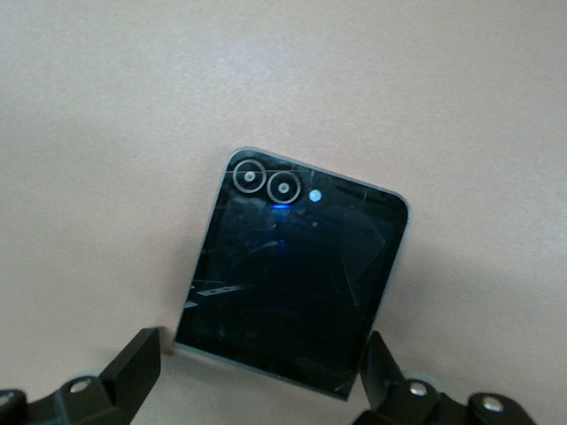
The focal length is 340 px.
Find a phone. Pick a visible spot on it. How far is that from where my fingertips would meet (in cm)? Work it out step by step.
Where the fingertips would meet: at (263, 338), depth ≈ 16.4 cm
Phone: at (296, 266), depth ≈ 13.6 cm
Ahead = object depth − fingertip depth = 13.6 − 16.4 = -2.8 cm
Right of the fingertips ≈ 1.5 cm
Down from the fingertips ≈ -3.9 cm
Straight-line distance = √(ahead² + right² + down²) = √((-2.8)² + 1.5² + (-3.9)²) = 5.0 cm
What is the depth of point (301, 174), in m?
0.134
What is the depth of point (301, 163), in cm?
13.4
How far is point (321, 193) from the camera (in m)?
0.135
